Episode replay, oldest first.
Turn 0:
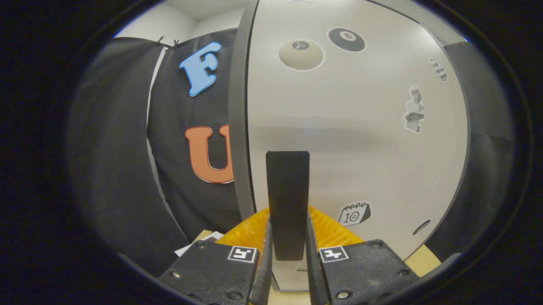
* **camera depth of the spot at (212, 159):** 67.8 cm
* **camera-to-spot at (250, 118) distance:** 14.2 cm
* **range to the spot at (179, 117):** 67.4 cm
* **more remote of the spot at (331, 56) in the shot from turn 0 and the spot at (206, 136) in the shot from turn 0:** The spot at (206, 136) in the shot from turn 0
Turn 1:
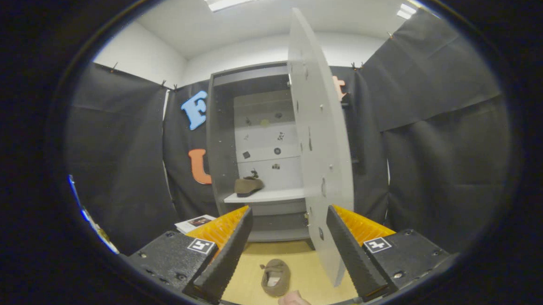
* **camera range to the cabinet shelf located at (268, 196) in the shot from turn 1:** 61.8 cm
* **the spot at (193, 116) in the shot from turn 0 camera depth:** 66.8 cm
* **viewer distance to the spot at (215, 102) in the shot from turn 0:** 64.8 cm
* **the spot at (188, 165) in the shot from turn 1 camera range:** 109.4 cm
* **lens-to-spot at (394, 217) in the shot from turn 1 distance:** 82.5 cm
